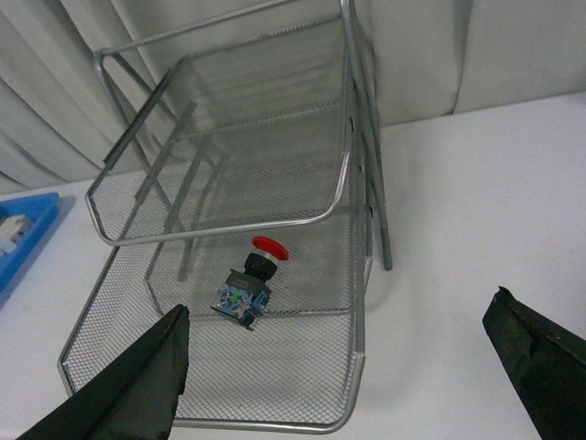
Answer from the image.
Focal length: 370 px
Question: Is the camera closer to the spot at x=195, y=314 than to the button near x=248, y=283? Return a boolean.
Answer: false

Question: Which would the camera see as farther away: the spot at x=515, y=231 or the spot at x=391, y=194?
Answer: spot at x=391, y=194

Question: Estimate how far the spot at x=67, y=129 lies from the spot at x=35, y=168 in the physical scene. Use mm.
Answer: 171

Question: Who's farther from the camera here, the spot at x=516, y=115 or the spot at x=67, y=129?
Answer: spot at x=67, y=129

